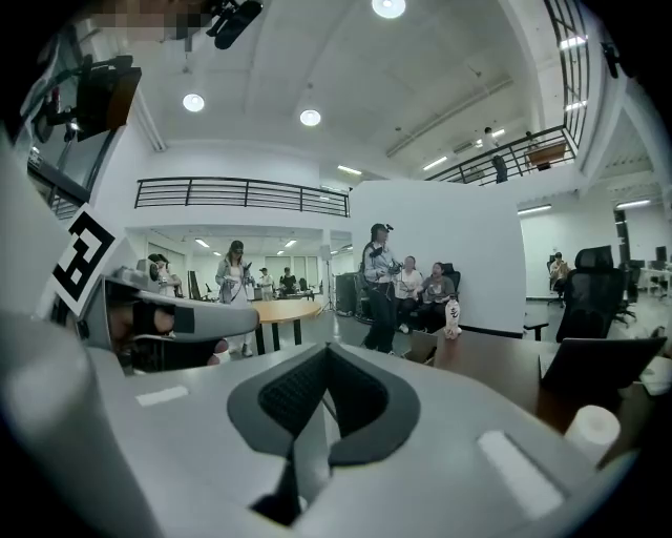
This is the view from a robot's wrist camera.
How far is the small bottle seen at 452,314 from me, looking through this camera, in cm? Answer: roughly 63cm
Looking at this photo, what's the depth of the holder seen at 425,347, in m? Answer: roughly 0.41m
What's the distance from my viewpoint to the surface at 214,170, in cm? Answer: roughly 317cm
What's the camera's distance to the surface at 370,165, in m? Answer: roughly 5.26m
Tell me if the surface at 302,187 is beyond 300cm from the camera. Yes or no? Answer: yes
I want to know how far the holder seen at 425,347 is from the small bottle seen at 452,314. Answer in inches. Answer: roughly 14in
